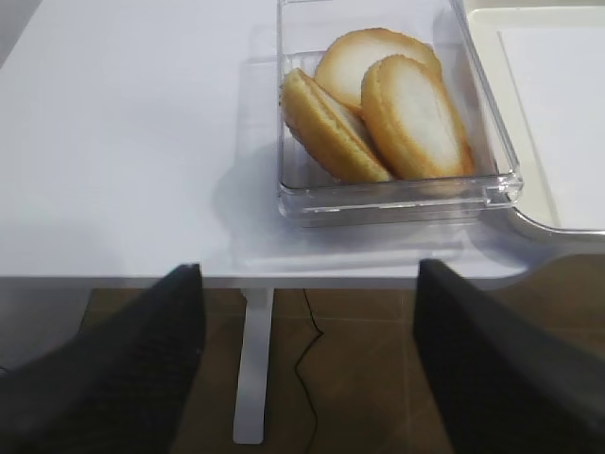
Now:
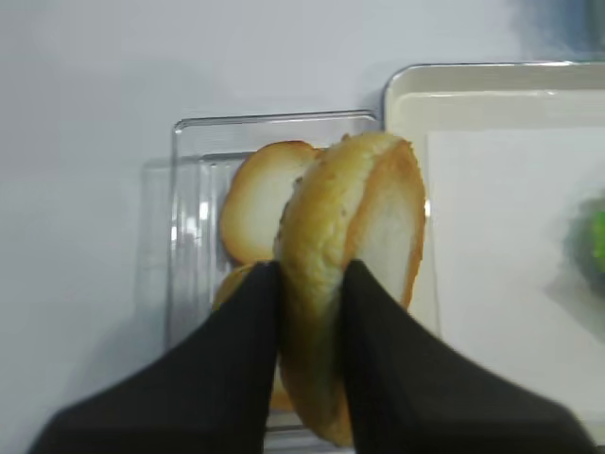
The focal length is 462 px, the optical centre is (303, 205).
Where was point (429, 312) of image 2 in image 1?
[517, 147]
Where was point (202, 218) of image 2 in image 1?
hidden
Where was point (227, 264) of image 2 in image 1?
hidden
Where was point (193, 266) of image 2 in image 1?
hidden
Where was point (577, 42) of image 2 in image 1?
out of view
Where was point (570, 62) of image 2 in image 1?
out of view
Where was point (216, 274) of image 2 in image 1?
hidden
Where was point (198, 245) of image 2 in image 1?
hidden
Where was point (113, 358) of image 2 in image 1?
[210, 190]
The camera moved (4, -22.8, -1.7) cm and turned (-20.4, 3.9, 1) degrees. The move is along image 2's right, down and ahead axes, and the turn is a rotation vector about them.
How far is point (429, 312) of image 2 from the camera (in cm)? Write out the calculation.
Match in image 1: (517, 147)
Lens distortion: small
With the camera's turn undone = (517, 147) rotated by (20.4, -3.9, -1) degrees = (500, -35)
Shift in y = -35 - 312 = -347 px
Pixels from centre = -35 - 205 = -240 px
Depth = (focal length × move down - pixels from centre × move ahead) / shift = (462 × (-22.8) - (-240) × (-1.7)) / (-347) = (-10533.6 - 408) / (-347) = -10941.6 / (-347) = 31.5 cm
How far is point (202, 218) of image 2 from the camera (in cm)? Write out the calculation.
Match in image 1: hidden, so can't triangulate
Depth ≈ 34.0 cm
